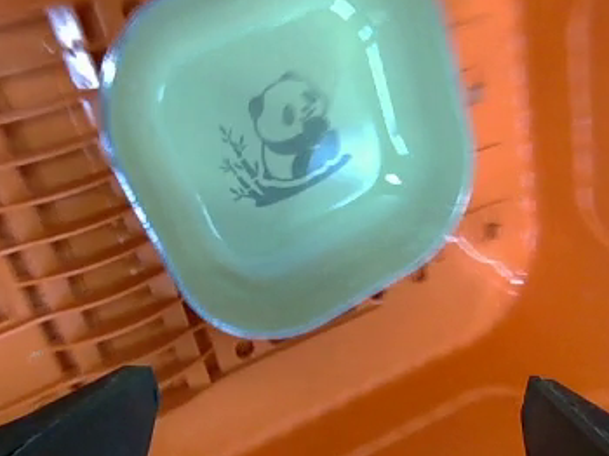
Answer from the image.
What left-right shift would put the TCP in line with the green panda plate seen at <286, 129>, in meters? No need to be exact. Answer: 0.03 m left
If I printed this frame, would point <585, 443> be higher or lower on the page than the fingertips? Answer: lower
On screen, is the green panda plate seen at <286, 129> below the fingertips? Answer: no
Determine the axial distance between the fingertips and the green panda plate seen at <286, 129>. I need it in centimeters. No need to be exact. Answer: about 17 cm
